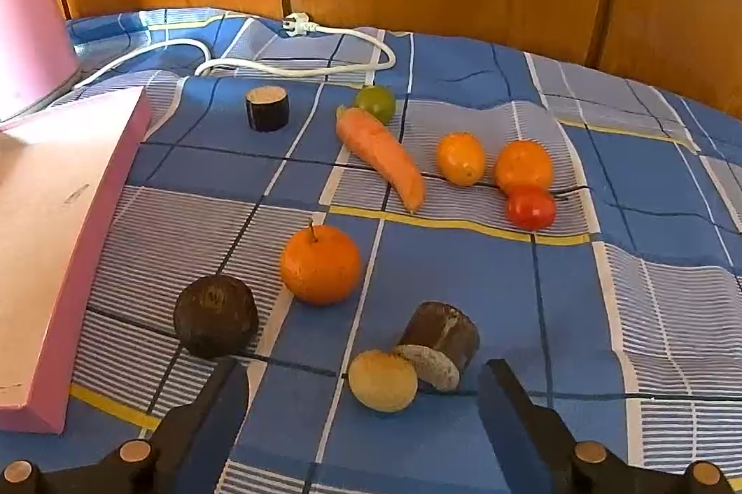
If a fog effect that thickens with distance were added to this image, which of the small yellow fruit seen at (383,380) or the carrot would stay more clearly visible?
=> The small yellow fruit.
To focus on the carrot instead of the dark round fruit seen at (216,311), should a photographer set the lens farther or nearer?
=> Farther.
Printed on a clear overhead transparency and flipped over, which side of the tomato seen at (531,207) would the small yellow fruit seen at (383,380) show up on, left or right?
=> Right.
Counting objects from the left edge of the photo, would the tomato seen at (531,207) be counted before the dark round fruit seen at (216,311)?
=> No.
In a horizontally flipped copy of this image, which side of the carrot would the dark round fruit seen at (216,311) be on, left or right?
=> Right.
